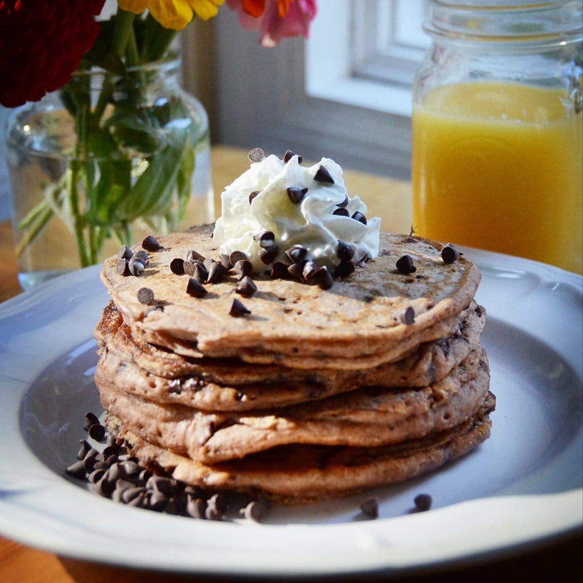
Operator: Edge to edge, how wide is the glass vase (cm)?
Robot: 9.3
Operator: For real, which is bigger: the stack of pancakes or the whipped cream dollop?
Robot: stack of pancakes
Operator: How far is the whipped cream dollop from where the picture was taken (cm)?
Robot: 43.2
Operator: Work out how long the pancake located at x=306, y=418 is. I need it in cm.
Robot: 10.2
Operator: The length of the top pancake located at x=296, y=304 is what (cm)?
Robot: 10.5
